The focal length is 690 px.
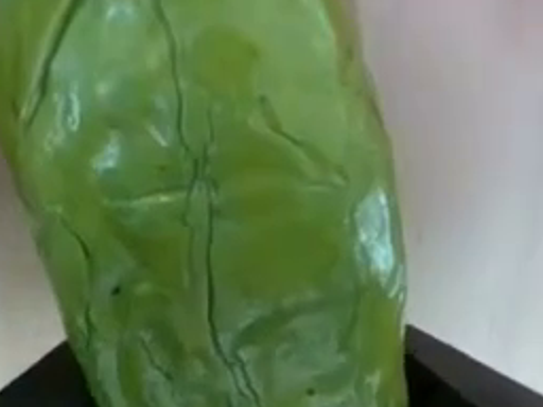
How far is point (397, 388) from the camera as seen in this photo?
0.09 metres

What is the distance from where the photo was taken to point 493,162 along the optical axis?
12.3cm

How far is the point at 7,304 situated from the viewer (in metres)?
0.11

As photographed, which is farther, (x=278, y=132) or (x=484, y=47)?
(x=484, y=47)

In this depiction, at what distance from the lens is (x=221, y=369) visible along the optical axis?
0.08 meters

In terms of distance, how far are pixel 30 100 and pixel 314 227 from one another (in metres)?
0.03

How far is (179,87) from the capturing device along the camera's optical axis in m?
0.07

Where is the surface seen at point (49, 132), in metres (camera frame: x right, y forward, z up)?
(-0.023, 0.071, 0.007)

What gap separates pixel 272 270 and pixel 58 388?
29 millimetres

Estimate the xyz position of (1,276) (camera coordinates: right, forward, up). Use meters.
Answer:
(-0.045, 0.110, -0.012)

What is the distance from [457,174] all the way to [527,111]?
0.01 meters

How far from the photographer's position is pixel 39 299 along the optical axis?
0.369 ft

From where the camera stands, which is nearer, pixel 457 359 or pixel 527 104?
pixel 457 359

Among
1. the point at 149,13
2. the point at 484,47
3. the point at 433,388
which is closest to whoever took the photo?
the point at 149,13

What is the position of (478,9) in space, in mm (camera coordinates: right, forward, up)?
(32, 114, 30)

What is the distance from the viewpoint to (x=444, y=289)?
131 mm

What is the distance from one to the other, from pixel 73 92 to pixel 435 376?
5.6 cm

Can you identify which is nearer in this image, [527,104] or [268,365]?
[268,365]

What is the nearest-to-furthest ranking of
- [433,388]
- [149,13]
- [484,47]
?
1. [149,13]
2. [433,388]
3. [484,47]

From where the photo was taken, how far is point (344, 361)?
0.266 ft

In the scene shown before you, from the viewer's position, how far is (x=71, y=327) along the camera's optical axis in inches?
3.12

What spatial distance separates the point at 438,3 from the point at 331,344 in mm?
59
